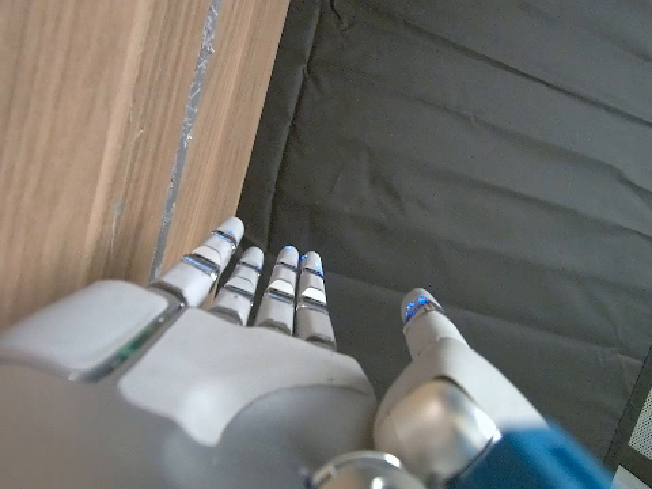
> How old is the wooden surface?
The photo can't show how old the wooden surface is.
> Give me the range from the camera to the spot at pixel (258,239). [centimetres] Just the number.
49.8
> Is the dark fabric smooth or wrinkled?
Wrinkled
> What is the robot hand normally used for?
It is normally used for grasping and handling objects.
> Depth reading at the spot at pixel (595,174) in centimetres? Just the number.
53.8
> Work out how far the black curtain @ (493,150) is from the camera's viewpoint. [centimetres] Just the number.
51.9
